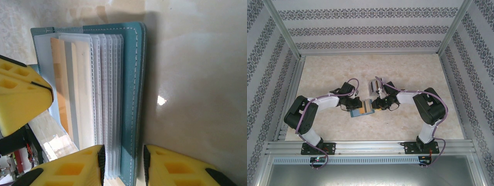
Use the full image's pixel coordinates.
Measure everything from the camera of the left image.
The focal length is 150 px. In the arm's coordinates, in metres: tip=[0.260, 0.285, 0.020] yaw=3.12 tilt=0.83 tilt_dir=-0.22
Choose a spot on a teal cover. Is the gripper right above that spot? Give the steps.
Teal cover: pixel (133, 77)
Spot straight below the gripper: (126, 151)
Gap right in the image ≈ 0.005 m
Gap up in the image ≈ 0.047 m
Image right, in the arm's axes = (cos(yaw), sin(yaw)) = (cos(3.12), sin(3.12)) = (-1.000, 0.022)
Image up, in the arm's axes = (-sin(yaw), cos(yaw)) = (-0.022, -1.000)
Move = gap right * image right + gap up * image up = 0.005 * (-1.000, 0.022) + 0.047 * (-0.022, -1.000) = (-0.006, -0.047) m
New position = tip + move = (0.260, 0.285) + (-0.006, -0.047) = (0.254, 0.238) m
Distance to move = sqrt((-0.006)^2 + (-0.047)^2) = 0.047 m
Lined up (within 0.02 m)? 0.047 >= 0.02, so no
